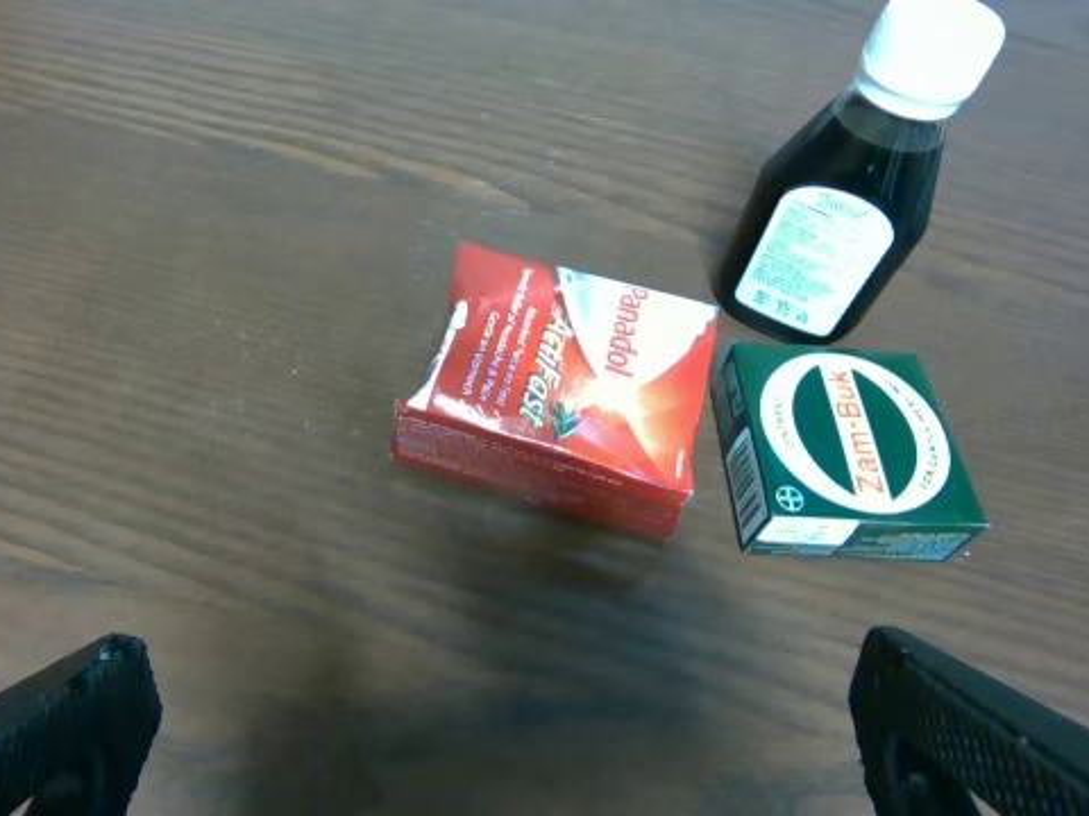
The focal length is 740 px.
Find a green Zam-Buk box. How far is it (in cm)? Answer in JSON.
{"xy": [847, 468], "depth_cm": 21.0}
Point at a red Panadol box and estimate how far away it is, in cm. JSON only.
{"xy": [554, 409], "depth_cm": 20.6}
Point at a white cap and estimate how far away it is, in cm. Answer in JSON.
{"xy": [938, 37], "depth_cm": 18.6}
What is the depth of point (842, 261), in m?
0.233
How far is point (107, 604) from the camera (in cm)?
19.7
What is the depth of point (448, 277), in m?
0.274
